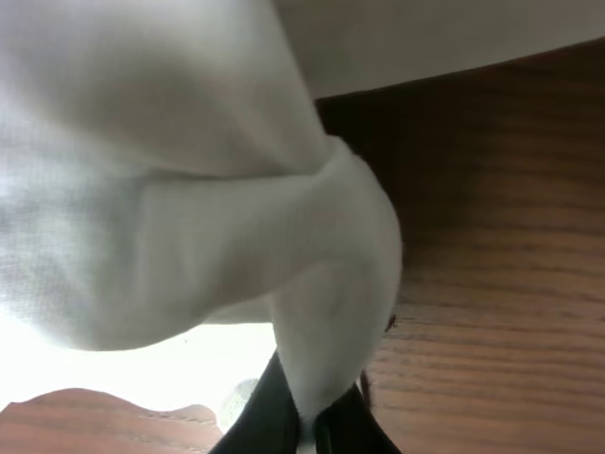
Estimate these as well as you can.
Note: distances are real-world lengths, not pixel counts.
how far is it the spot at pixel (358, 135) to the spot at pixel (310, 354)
4.3 cm
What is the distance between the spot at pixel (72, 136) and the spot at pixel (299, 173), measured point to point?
4.4 cm
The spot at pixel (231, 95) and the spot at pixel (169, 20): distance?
1.5 cm
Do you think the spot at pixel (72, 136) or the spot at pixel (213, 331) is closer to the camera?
the spot at pixel (72, 136)
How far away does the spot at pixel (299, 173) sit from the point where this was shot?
8.0 cm
